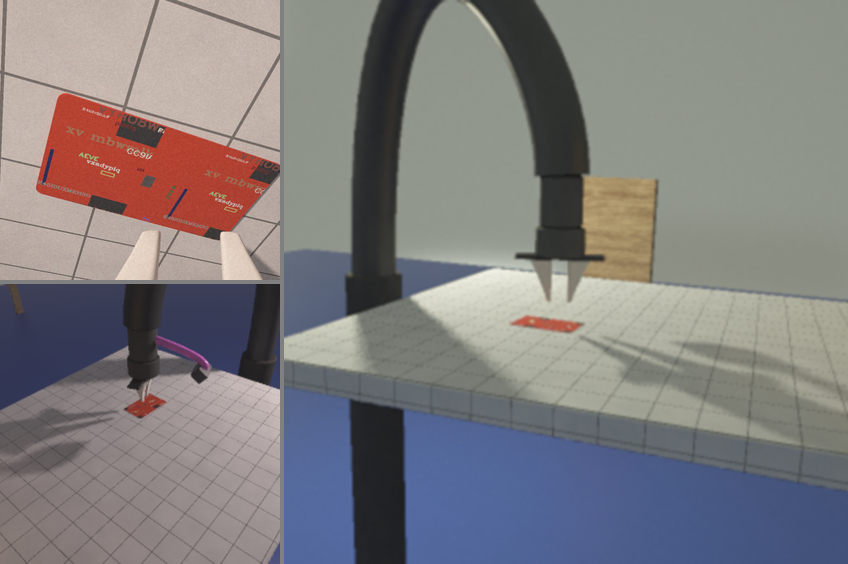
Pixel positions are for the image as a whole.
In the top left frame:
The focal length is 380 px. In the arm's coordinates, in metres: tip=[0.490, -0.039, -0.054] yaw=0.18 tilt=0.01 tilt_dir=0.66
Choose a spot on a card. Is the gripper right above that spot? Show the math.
Card: at (148, 170)
Spot straight below the gripper: (190, 172)
Error right in the picture: about -0.017 m
Error up in the picture: about 0.002 m
Picture right, in the arm's axes = (cos(yaw), sin(yaw)) = (cos(0.18), sin(0.18)) = (0.984, 0.179)
Picture up, in the arm's axes = (-sin(yaw), cos(yaw)) = (-0.179, 0.984)
Move = error right * picture right + error up * picture up = -0.017 * (0.984, 0.179) + 0.002 * (-0.179, 0.984) = (-0.017, -0.001) m
New position = tip + move = (0.490, -0.039) + (-0.017, -0.001) = (0.473, -0.040) m
Length of the move = sqrt((-0.017)^2 + (-0.001)^2) = 0.017 m
Lined up (within 0.02 m)? 0.017 < 0.02, so yes
